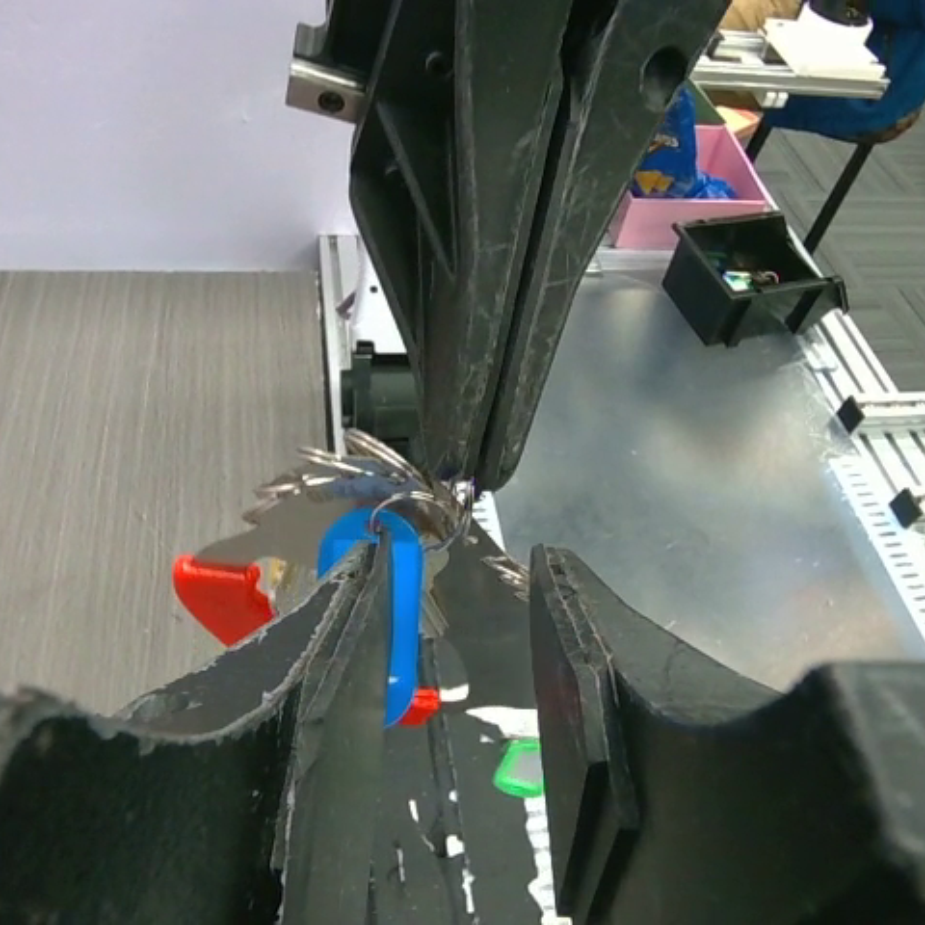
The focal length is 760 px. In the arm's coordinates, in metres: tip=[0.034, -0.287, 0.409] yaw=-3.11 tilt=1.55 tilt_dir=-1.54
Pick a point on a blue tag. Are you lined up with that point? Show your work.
Blue tag: pixel (349, 530)
Going straight down, the gripper lands at: (395, 901)
Gap right in the image ≈ -0.022 m
Gap up in the image ≈ -0.001 m
Image right, in the arm's axes = (cos(yaw), sin(yaw)) = (cos(-3.11), sin(-3.11)) = (-1.000, -0.032)
Image up, in the arm's axes = (-sin(yaw), cos(yaw)) = (0.032, -1.000)
Move = gap right × image right + gap up × image up = -0.022 × (-1.000, -0.032) + (-0.001) × (0.032, -1.000) = (0.022, 0.002) m
Target = tip + move = (0.034, -0.287) + (0.022, 0.002) = (0.056, -0.285) m
Distance to move = √(0.022² + 0.002²) = 0.022 m
Lined up (within 0.02 m)? 0.022 ≥ 0.02, so no
